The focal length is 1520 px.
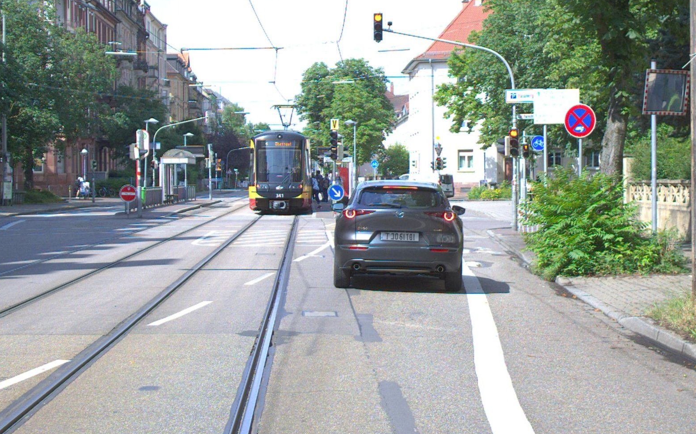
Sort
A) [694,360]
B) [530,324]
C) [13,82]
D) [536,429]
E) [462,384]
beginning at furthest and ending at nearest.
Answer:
[13,82] > [530,324] > [694,360] > [462,384] > [536,429]

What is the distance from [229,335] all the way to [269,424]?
5.35m

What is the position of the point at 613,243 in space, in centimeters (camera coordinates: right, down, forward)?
(431, 42, 2484)

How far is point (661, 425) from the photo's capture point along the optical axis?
33.3 ft

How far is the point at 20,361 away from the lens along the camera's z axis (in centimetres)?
1278

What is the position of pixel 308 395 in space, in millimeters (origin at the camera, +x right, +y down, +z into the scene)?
(-281, 1265, 10859)

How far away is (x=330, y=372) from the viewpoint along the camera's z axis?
12171mm

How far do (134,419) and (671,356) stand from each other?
255 inches

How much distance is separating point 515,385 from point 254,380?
198 centimetres

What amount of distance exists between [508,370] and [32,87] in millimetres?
67770

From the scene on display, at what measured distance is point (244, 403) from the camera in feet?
34.3

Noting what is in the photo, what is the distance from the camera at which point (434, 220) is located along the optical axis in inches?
806

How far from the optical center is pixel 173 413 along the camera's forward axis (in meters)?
9.96

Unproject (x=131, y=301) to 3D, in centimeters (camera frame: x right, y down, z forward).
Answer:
(-270, 104, 1894)

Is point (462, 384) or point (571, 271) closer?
point (462, 384)

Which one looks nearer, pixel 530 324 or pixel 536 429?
pixel 536 429

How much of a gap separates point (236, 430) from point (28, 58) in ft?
230

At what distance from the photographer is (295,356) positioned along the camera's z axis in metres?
13.4

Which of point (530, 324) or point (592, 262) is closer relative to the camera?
point (530, 324)

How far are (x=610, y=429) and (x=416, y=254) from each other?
1075cm

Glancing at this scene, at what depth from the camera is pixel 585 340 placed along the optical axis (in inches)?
608

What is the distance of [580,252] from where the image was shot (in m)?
24.6

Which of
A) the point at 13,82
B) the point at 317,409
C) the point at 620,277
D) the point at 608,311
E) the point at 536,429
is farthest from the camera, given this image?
the point at 13,82
